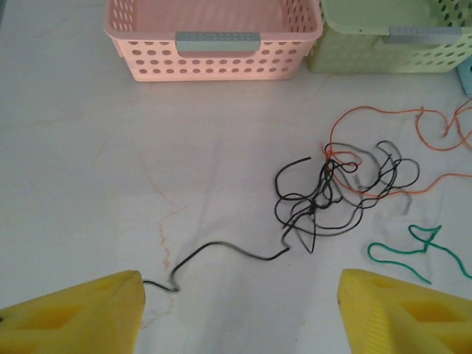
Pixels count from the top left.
The along-axis distance from the fingertips to the pink basket @ (167, 40) works out to 22.2 cm.
To center on the pale green basket @ (356, 42), the arm must translate right.
Aligning the claw with the pink basket @ (167, 40) in the gripper's own frame takes 6.6 cm left and 7.0 cm up.
Counting only the direction the gripper points, the pale green basket @ (356, 42) is ahead of the jaw tips by 26.8 cm.
In the gripper frame, the vertical correction needed to align with the pale green basket @ (356, 42) is 6.8 cm up.
